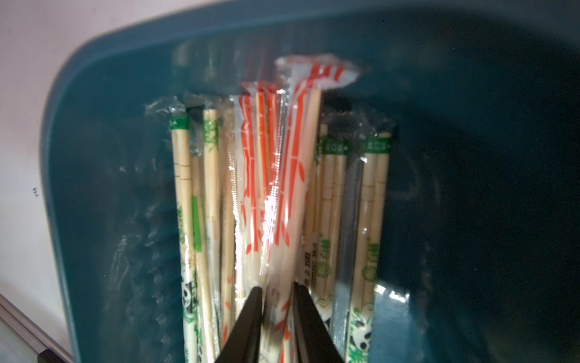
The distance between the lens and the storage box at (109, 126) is 83 millimeters.
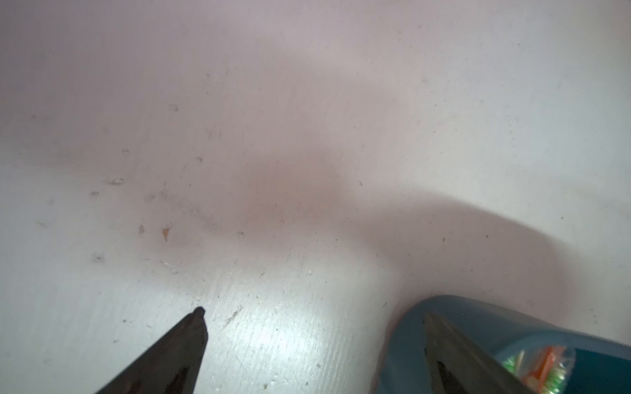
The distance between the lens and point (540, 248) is 173 millimeters.
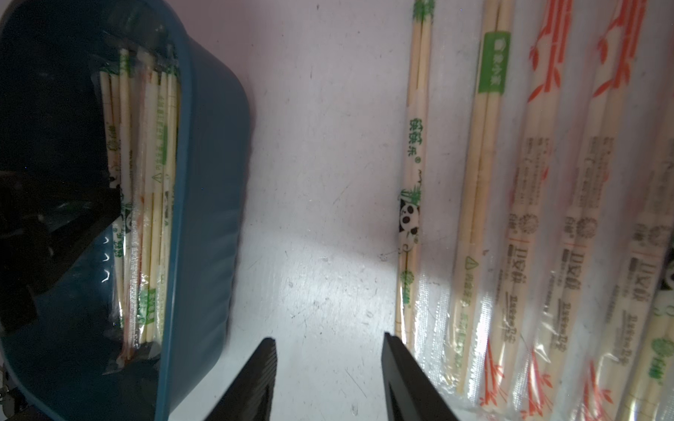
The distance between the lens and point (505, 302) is 134 millimeters.
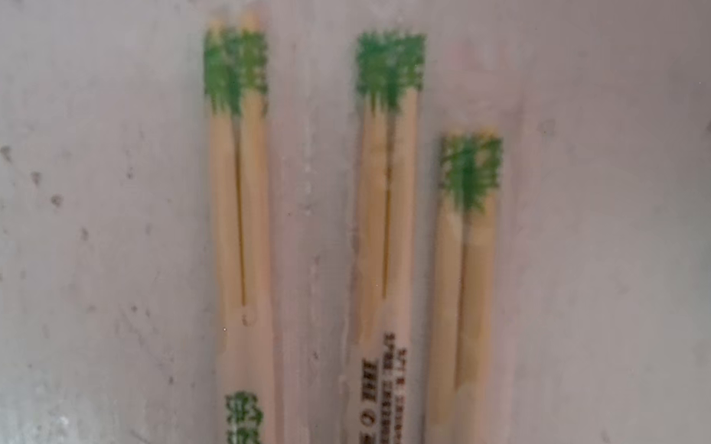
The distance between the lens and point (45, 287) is 85 millimeters.
